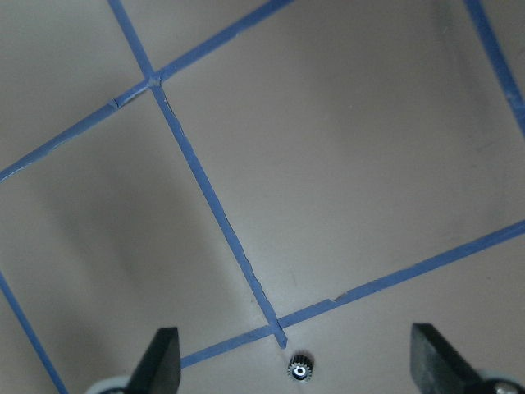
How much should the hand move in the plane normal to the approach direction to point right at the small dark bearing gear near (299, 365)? right by 0.8 inches, down by 4.4 inches
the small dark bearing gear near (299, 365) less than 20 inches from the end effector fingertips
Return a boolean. true
